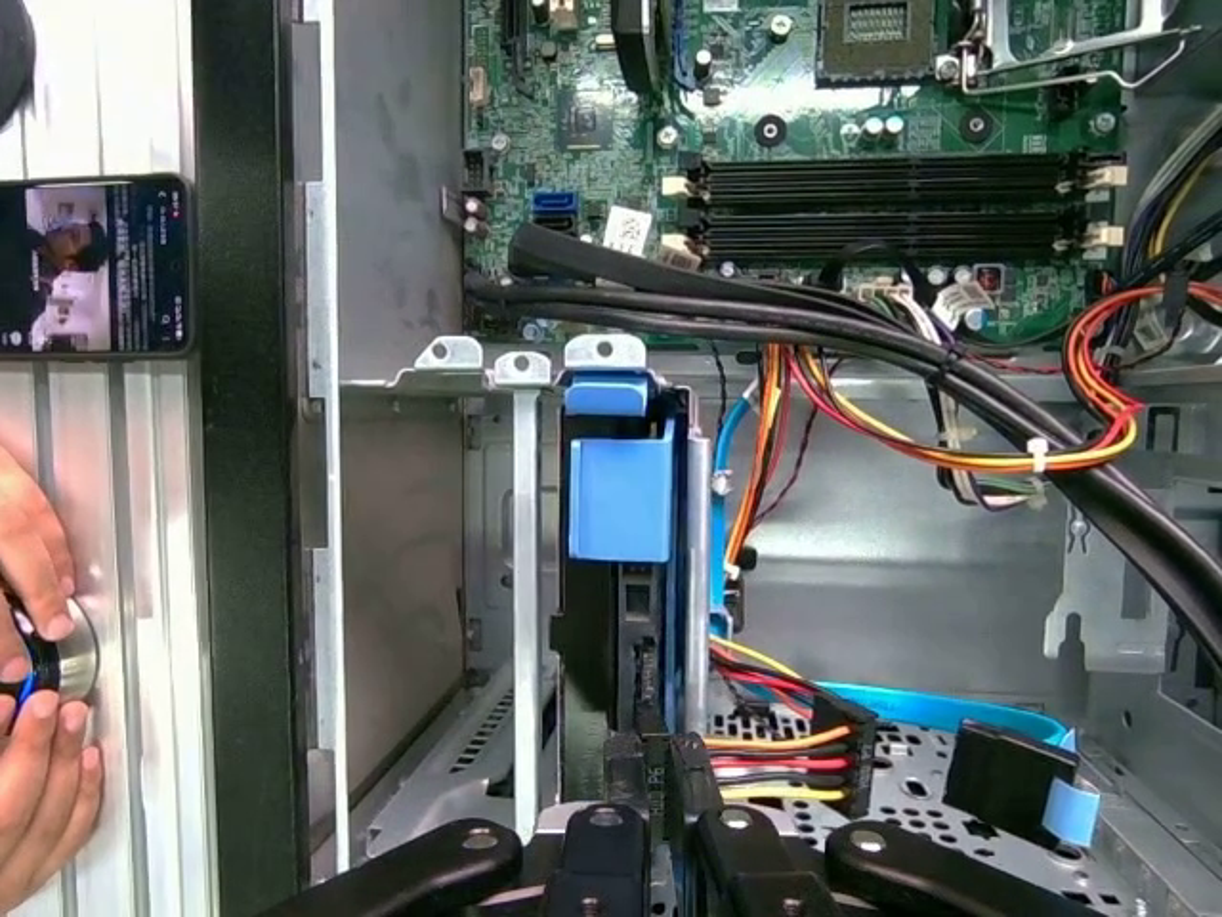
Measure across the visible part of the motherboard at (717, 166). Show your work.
True size ≈ 23.6 cm
Edges: (465, 161), (1116, 174)
Size in the image = √((1116 − 465)² + (174 − 161)²) = 651 px
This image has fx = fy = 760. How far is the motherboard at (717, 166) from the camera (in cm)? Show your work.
Depth = focal length × true size / size in the image = 760 × 23.6 / 651 = 27.6 cm
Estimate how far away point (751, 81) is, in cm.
28.8
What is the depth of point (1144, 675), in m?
0.255
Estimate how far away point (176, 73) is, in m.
0.335
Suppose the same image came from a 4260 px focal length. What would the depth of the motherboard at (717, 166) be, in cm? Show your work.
Depth = focal length × true size / size in the image = 4260 × 23.6 / 651 = 154.4 cm
